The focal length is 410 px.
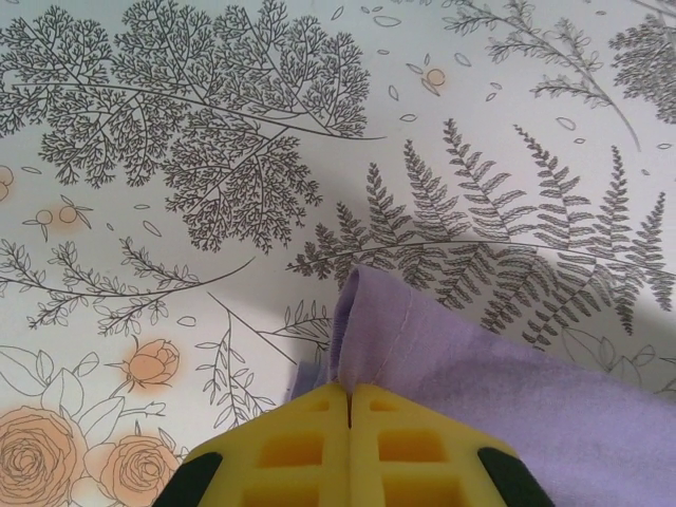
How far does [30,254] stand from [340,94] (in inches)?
5.43

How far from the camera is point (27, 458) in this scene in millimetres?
151

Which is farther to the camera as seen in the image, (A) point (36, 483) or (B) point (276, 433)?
(A) point (36, 483)

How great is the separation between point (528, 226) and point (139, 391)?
16.7 cm

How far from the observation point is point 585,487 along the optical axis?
139 mm

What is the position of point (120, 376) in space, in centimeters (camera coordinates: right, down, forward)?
(-8.4, 4.7, 15.6)

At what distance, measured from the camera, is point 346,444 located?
0.215ft

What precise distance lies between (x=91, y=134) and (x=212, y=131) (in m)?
0.048

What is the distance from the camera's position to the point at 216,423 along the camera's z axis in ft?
0.511

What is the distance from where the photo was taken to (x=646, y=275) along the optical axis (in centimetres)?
16.9

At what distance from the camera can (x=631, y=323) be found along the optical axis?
0.548ft

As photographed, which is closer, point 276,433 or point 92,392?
point 276,433

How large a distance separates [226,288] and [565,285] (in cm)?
13.7

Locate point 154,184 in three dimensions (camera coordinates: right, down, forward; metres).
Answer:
(-0.074, -0.028, 0.163)

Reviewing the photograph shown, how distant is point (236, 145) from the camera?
166 mm

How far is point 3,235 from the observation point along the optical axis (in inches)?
6.23

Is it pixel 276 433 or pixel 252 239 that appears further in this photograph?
pixel 252 239

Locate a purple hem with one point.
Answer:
[407,338]
